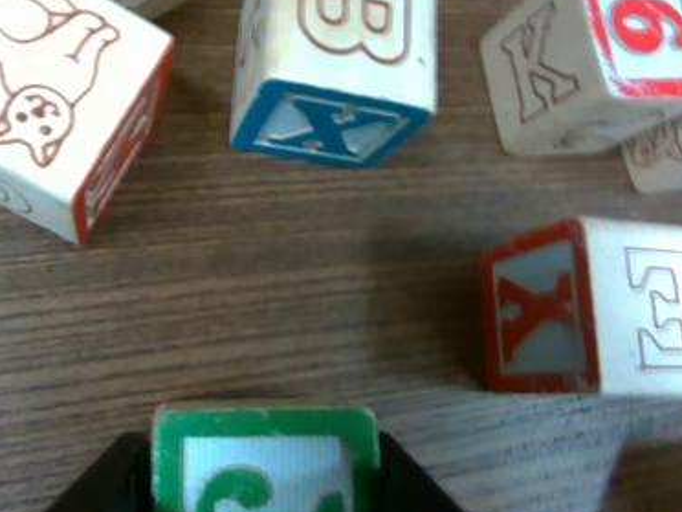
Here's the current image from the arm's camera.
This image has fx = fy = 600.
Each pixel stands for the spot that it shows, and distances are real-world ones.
Q: Determine the distance from the point at (149, 116) to the point at (539, 489).
A: approximately 10.7 centimetres
Q: Compared with the point at (109, 140), is the point at (281, 138) closer to the camera?
A: no
Q: Camera distance of the point at (224, 144)?
A: approximately 11.8 centimetres
Q: Is the point at (149, 116) more in the foreground than the point at (506, 445)?
A: yes
